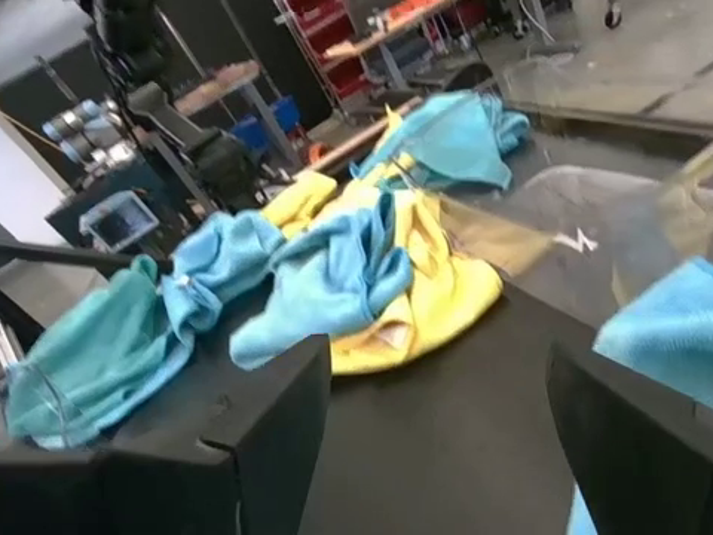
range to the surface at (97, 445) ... 50.1 cm.
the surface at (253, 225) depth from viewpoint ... 62.4 cm.
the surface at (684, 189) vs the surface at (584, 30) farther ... The surface at (584, 30).
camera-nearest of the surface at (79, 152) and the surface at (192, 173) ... The surface at (192, 173).
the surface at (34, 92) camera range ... 390.0 cm.
